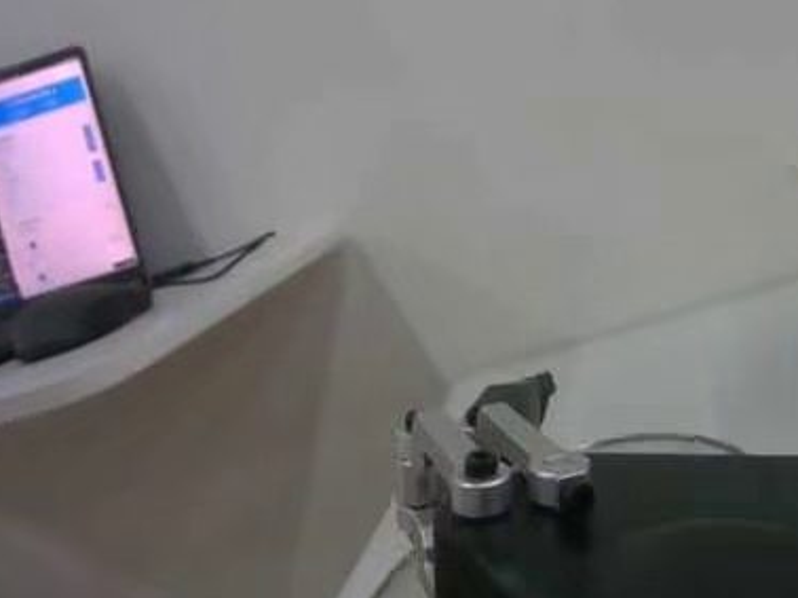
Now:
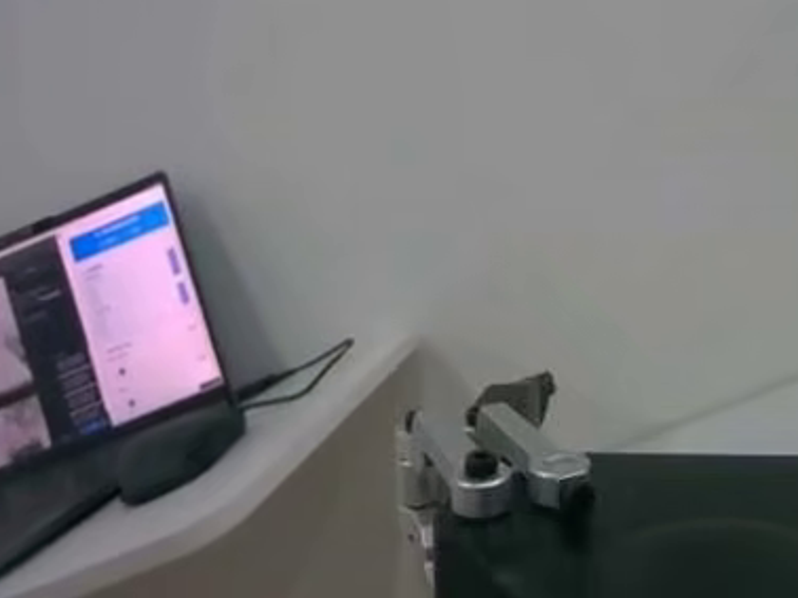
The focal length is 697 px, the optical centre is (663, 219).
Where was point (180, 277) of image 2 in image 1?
[96, 156]
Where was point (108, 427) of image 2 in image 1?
[17, 300]
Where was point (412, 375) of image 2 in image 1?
[334, 273]
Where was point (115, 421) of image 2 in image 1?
[24, 294]
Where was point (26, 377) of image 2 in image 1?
out of view
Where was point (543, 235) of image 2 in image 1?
[469, 144]
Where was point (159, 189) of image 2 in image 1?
[75, 64]
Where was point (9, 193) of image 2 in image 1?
out of view
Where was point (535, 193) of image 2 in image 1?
[463, 101]
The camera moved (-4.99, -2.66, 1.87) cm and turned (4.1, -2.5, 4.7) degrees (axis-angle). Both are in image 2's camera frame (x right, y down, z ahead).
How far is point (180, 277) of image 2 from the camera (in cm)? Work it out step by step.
Same point in image 1: (96, 156)
Lens distortion: too large to triangulate
Estimated depth ≈ 69.7 cm
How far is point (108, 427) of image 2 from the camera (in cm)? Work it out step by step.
Same point in image 1: (17, 300)
Lens distortion: too large to triangulate
Estimated depth ≈ 70.2 cm
